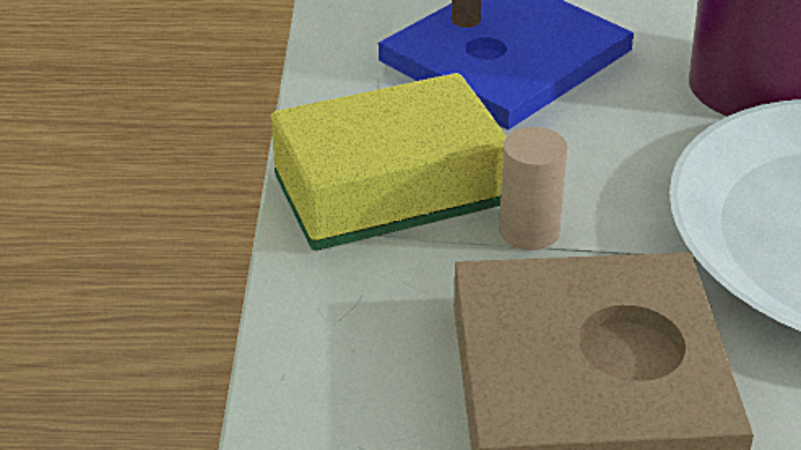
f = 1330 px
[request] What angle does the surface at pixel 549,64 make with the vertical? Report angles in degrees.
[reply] About 90°.
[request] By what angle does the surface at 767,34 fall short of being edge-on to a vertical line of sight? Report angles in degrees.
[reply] About 2°.
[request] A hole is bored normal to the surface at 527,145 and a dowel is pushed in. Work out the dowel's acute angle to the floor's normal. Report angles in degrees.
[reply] About 0°.
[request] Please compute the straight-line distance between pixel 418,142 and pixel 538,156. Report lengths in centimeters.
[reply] About 6 centimeters.
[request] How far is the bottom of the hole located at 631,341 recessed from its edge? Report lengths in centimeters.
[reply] About 1 centimeter.
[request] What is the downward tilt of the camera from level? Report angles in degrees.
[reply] About 40°.
